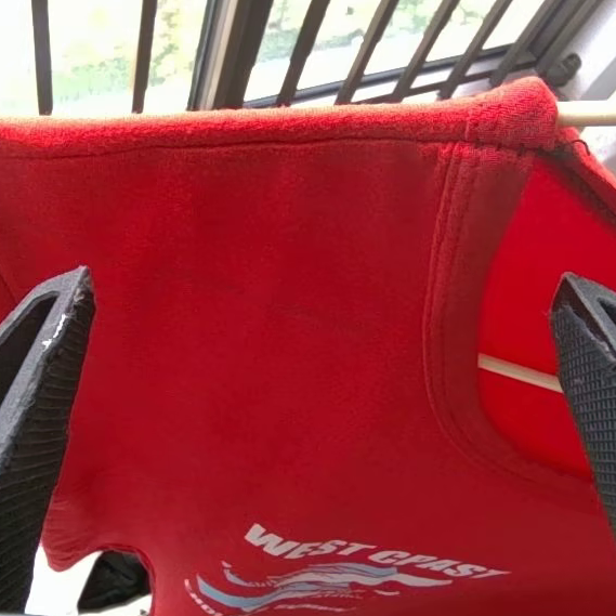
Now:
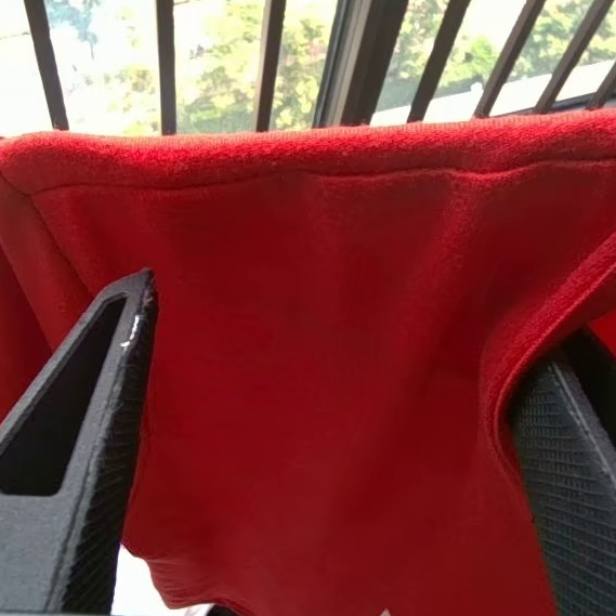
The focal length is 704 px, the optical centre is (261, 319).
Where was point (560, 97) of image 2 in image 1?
[430, 58]
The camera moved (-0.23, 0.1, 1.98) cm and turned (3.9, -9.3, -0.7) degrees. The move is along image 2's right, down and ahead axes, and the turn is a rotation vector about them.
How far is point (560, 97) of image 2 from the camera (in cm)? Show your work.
In image 1: (430, 58)
Lens distortion: small
Without the rotation = (430, 58) rotated by (-3.9, 9.3, 0.7) degrees = (554, 102)
Shift in x = 554 − 560 = -6 px, too small to triangulate
Depth by eye ≈ 121.4 cm
